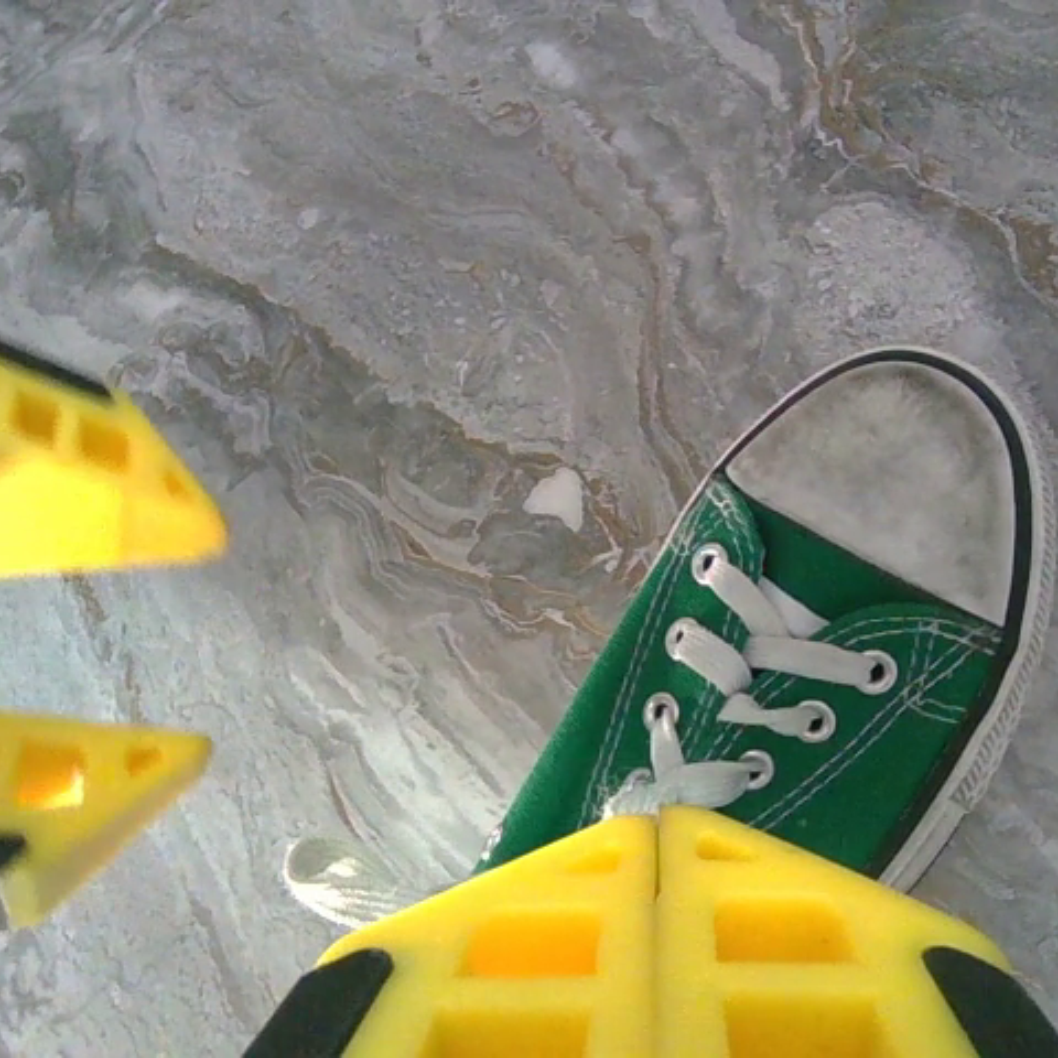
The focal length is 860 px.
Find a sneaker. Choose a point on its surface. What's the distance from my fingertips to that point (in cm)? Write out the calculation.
Where the fingertips would meet: pixel (656, 856), depth ≈ 9.3 cm
Sneaker: pixel (812, 673), depth ≈ 18.2 cm
Ahead = object depth - fingertip depth = 18.2 - 9.3 = 8.9 cm
Right of the fingertips ≈ 3.4 cm
Down from the fingertips ≈ -0.5 cm
Straight-line distance = sqrt(ahead^2 + right^2 + down^2) = sqrt(8.9^2 + 3.4^2 + (-0.5)^2) = 9.5 cm
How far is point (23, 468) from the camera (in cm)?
16.2
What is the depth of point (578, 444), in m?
0.27
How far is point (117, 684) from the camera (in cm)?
30.2
